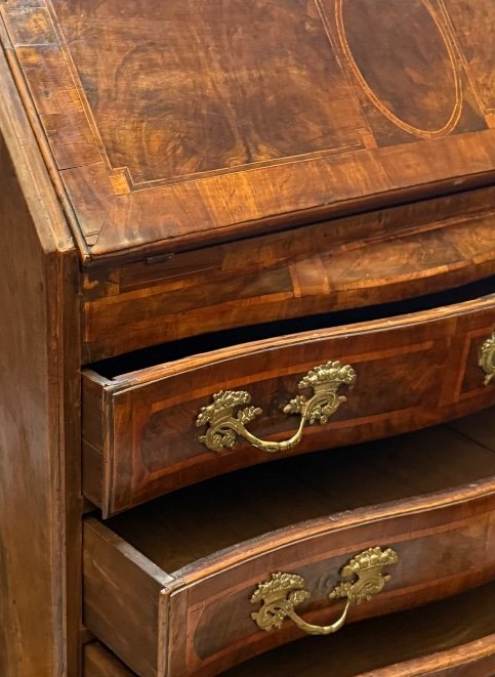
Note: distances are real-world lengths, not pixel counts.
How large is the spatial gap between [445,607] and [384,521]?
1.00 ft

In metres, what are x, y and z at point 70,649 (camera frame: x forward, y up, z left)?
(1.08, -0.34, 0.19)

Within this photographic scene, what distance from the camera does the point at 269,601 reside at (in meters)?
1.02

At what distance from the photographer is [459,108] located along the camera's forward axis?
1.25m

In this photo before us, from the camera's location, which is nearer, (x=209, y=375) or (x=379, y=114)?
(x=209, y=375)

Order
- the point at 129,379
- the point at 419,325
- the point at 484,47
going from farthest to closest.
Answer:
the point at 484,47 → the point at 419,325 → the point at 129,379

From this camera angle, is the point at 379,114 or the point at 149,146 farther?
the point at 379,114

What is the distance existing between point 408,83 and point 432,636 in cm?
68

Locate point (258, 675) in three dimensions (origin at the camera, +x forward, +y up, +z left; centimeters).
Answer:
(116, -39, -1)

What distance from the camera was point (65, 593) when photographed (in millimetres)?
1040

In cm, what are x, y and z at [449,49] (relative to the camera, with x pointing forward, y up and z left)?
(128, 36, -25)

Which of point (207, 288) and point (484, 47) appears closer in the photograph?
point (207, 288)

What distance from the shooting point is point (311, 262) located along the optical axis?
107 cm

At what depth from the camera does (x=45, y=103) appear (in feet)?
2.99

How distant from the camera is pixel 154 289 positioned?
37.7 inches

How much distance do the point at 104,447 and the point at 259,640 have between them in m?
0.29

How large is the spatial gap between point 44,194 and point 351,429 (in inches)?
17.0

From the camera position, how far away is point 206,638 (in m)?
0.98

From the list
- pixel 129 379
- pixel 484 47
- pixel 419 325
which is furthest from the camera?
pixel 484 47

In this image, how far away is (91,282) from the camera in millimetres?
910

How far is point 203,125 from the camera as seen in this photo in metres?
1.01

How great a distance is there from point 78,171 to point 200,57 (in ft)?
0.71

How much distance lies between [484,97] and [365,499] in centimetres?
52
